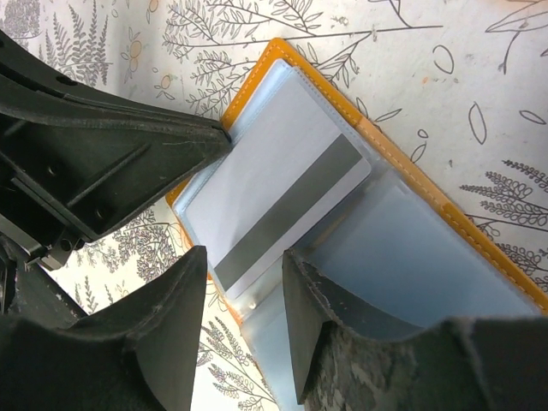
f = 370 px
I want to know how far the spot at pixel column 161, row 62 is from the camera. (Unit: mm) 217 millimeters or so.
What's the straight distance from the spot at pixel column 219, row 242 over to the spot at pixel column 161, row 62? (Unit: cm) Approximately 12.1 centimeters.
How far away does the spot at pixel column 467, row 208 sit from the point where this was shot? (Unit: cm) I'd estimate 12.3 centimeters.
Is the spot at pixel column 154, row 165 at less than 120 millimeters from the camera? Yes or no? no
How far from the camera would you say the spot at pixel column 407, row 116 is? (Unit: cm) Maybe 13.4 centimeters.
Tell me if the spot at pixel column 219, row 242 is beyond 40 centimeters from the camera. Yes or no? no
